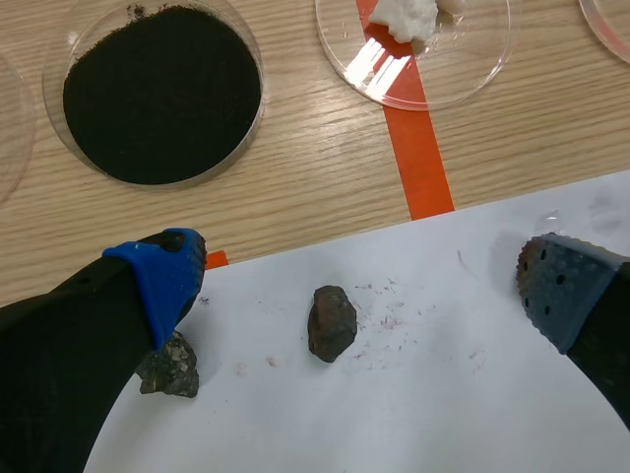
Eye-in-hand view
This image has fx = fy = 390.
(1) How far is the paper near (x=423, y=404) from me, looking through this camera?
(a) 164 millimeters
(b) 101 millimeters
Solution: (a)
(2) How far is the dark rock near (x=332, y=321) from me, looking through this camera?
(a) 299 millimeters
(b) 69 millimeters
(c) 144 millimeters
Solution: (c)
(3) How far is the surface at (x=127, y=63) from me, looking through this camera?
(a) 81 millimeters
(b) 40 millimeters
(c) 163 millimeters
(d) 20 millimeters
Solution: (c)
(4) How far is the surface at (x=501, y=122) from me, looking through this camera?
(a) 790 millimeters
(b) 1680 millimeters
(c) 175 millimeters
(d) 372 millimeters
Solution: (c)
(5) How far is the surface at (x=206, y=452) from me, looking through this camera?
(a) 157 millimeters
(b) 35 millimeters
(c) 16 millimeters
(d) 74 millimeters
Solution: (a)
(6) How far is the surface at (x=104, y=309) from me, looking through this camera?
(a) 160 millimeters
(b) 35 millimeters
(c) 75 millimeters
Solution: (c)
